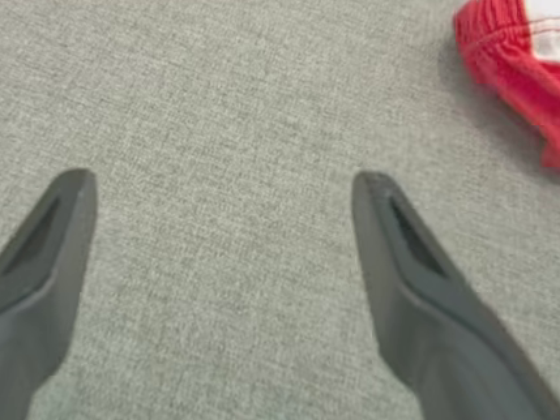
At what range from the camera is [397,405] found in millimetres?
159

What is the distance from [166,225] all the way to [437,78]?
117 mm

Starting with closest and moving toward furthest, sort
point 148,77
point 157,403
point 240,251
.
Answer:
point 157,403 < point 240,251 < point 148,77

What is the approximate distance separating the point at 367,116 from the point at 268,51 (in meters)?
0.04

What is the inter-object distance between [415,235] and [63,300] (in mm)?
49

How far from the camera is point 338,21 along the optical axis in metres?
0.24

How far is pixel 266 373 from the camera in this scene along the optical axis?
155 millimetres

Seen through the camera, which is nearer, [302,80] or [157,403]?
[157,403]

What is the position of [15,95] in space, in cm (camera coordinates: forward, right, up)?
(17.8, -7.7, 3.4)

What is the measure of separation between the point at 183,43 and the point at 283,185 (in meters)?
0.06

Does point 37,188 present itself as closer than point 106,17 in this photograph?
Yes

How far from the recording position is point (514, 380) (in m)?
0.07

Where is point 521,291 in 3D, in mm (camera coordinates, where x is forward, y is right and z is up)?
(186, 66, -22)

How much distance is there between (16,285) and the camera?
78 millimetres

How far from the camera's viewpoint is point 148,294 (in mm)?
157

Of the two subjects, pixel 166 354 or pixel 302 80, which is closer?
pixel 166 354

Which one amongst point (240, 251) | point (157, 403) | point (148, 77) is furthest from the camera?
point (148, 77)

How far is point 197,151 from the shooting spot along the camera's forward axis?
0.602 ft

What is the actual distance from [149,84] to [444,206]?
0.317 ft

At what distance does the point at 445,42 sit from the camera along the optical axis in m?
0.24

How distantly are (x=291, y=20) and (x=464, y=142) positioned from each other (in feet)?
0.24

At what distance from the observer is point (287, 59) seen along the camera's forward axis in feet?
0.71

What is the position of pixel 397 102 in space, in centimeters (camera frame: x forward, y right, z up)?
(21.7, 3.9, 3.7)
